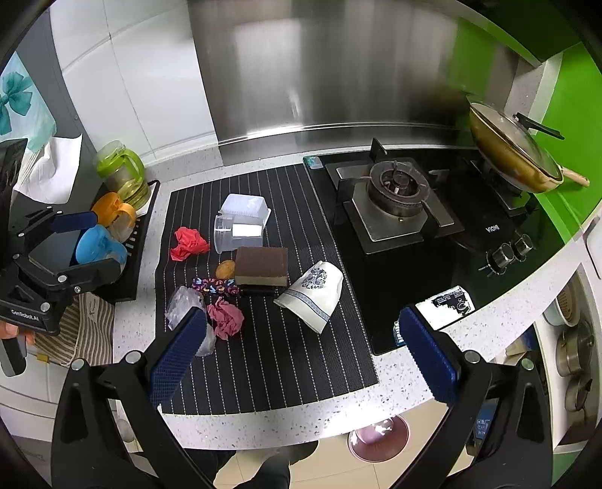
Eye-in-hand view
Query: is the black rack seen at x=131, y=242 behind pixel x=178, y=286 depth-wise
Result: yes
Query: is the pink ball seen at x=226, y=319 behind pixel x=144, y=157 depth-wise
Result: no
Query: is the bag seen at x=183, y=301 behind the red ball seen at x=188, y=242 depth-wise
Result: no
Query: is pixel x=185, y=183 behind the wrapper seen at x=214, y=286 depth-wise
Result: yes
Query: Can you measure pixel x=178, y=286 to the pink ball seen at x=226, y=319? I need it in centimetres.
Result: 11.8 centimetres
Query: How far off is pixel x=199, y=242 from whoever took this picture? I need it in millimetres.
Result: 344 millimetres
